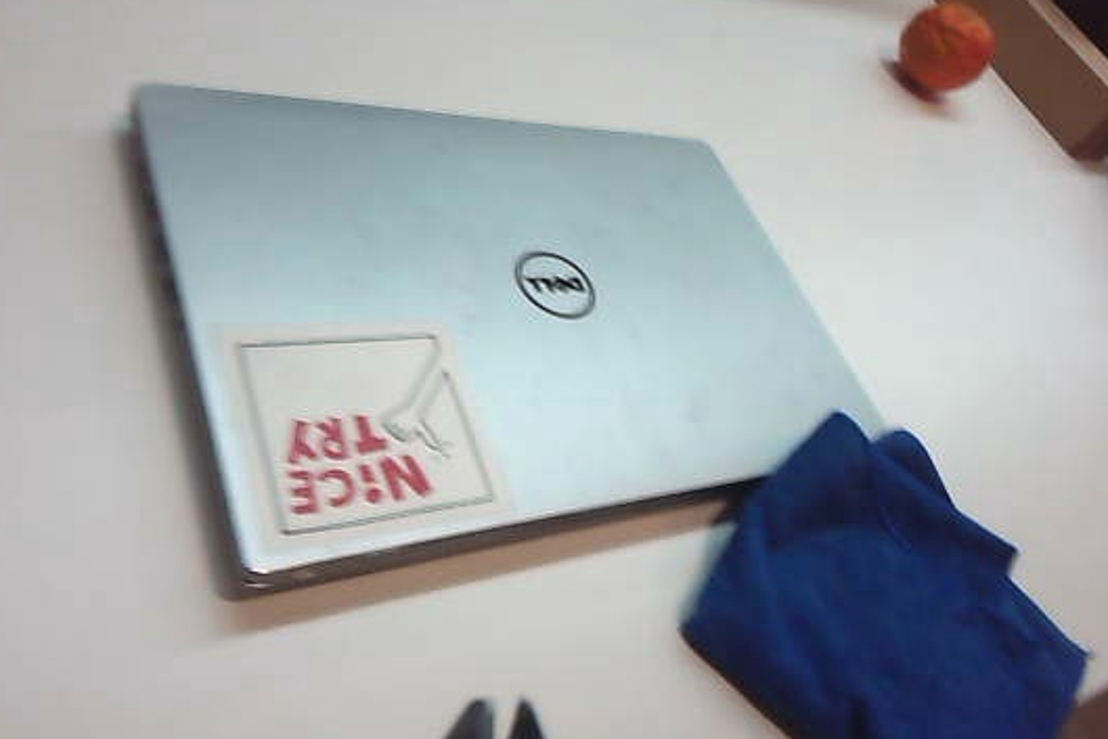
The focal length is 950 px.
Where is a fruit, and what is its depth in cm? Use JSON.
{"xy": [945, 47], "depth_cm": 80.8}
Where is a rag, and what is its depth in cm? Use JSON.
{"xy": [891, 629], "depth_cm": 40.9}
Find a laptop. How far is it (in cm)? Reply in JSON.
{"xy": [482, 312], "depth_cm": 40.7}
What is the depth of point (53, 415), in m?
0.316
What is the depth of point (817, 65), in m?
0.786
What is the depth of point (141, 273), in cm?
36.6
